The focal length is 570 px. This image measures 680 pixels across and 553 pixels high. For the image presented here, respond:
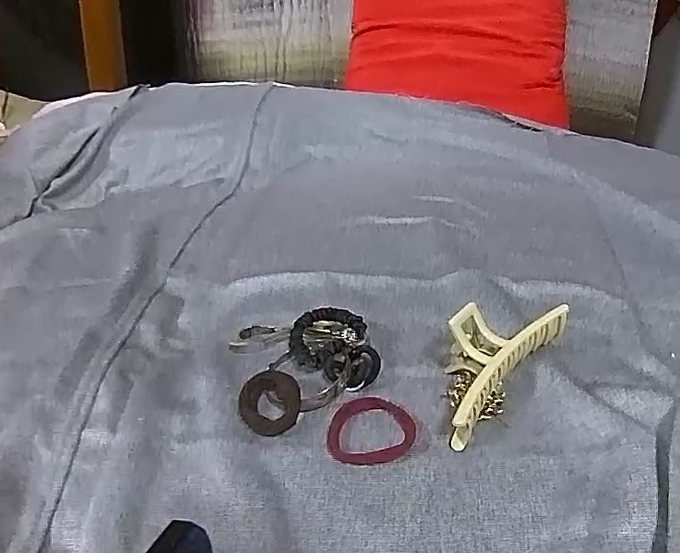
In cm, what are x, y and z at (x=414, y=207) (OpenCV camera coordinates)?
(7.9, -7.5, 60.4)

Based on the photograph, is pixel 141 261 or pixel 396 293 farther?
pixel 141 261

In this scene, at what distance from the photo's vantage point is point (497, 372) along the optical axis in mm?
339

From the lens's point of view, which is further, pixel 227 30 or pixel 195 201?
pixel 227 30

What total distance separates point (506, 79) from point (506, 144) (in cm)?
24.7

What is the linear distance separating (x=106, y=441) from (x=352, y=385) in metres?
0.17

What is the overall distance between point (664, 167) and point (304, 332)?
2.021 feet

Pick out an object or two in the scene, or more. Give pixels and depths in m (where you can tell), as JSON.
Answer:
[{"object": "metal clasp", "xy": [324, 342], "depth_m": 0.391}, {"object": "brown ring", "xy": [270, 404]}, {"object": "maroon hair tie", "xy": [370, 432]}]

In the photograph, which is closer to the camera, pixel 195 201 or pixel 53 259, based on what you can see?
pixel 53 259

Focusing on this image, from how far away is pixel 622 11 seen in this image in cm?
94.7

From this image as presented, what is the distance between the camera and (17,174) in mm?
727

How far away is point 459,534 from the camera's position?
10.76 inches

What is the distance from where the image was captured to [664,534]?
24.6cm

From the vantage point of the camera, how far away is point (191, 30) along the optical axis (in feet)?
3.88

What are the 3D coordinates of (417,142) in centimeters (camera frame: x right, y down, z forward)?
(10.5, -19.2, 78.9)

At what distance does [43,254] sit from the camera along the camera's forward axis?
578 millimetres

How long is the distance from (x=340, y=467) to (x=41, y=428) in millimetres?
220

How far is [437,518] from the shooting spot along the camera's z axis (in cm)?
28.3
